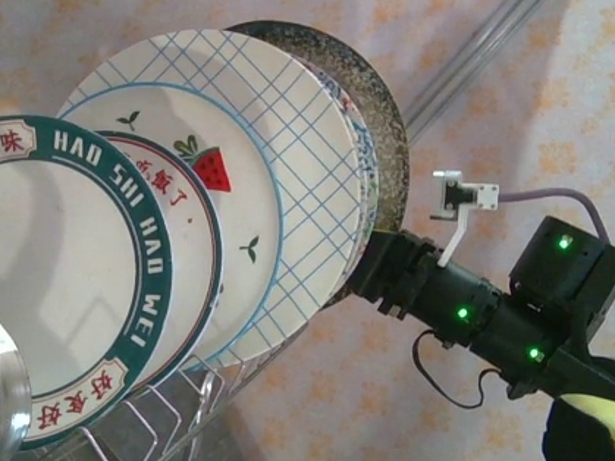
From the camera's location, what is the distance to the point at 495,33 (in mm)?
870

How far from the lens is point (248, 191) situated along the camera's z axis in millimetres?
394

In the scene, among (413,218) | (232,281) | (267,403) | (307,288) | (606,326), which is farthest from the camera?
(267,403)

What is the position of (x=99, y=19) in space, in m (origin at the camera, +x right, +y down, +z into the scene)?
(-0.205, -0.207, 0.544)

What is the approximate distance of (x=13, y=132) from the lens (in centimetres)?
29.8

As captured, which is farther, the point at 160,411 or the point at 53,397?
the point at 160,411

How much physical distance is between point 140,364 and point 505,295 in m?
0.300

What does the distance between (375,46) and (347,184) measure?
1.410ft

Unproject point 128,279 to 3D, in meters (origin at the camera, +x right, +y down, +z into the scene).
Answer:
(-0.098, 0.027, 0.309)

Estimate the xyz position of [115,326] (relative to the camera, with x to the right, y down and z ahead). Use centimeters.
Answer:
(-10.5, 5.2, 30.8)

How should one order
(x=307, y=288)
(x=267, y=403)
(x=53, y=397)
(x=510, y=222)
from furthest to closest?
(x=267, y=403)
(x=510, y=222)
(x=307, y=288)
(x=53, y=397)

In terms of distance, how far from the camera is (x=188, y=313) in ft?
1.111

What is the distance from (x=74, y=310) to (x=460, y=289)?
0.979 feet

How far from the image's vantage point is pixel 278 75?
0.418 metres

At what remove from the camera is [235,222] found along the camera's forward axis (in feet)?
1.296

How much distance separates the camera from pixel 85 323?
30.4 centimetres

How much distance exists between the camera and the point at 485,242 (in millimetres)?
851

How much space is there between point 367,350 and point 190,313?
2.034 ft

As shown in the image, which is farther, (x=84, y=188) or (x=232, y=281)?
(x=232, y=281)

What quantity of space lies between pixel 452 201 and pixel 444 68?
19.30 inches

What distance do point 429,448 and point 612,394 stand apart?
0.468 m

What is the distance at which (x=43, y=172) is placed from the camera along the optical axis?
30.0 centimetres

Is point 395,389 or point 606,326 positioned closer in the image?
point 606,326
